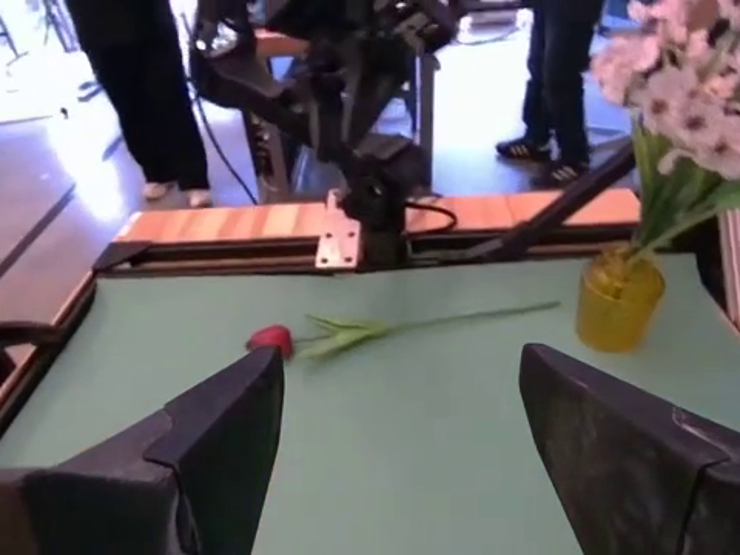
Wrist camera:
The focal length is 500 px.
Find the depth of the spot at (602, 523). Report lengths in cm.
about 7.8 cm
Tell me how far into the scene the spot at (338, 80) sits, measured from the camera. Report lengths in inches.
about 16.4 in
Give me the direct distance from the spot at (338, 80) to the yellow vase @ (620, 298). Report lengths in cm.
about 31.8 cm
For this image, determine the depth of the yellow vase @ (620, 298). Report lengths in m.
about 0.462 m
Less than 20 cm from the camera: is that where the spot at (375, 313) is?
no
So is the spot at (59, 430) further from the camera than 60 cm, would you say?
no
